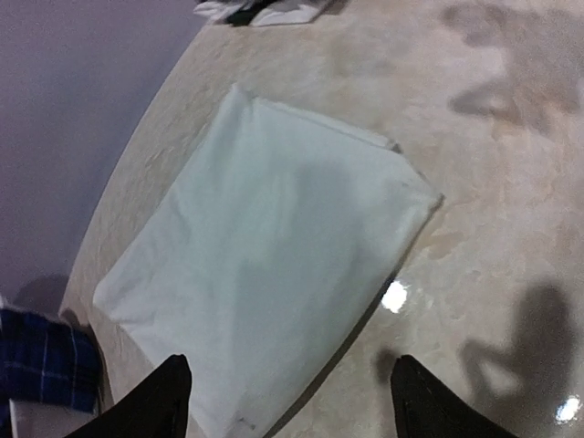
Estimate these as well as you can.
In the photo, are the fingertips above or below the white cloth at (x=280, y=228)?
Below.
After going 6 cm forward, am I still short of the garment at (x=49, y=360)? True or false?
True.
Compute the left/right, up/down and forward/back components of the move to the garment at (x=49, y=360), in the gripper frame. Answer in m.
0.314 m to the left, 0.208 m down and 0.121 m forward.
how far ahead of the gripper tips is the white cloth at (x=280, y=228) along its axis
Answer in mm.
~140 mm.
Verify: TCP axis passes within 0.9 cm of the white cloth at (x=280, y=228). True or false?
False.
